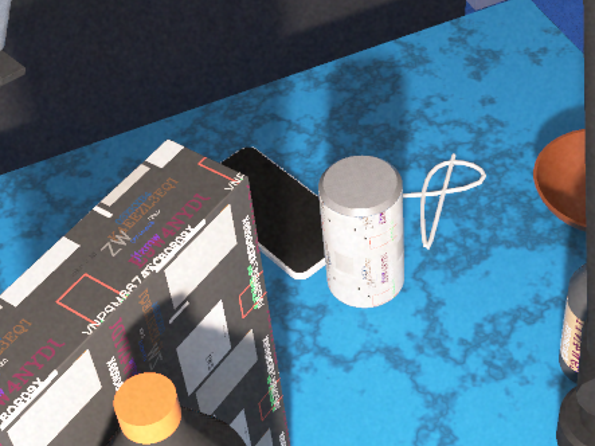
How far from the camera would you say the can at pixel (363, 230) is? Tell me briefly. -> The camera is 90.5 cm from the can at pixel (363, 230).
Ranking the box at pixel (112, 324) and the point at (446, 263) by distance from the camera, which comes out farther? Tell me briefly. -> The point at (446, 263) is farther.
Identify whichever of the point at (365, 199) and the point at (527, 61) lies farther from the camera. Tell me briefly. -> The point at (527, 61), I'd say.
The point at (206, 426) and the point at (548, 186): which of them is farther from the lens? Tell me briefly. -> I think the point at (548, 186).
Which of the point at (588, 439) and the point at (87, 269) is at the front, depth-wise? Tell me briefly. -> I'd say the point at (87, 269).
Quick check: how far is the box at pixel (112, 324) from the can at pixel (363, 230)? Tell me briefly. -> It's about 33.5 cm.
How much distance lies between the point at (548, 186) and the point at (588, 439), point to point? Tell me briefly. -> Around 27.3 cm, point to point.
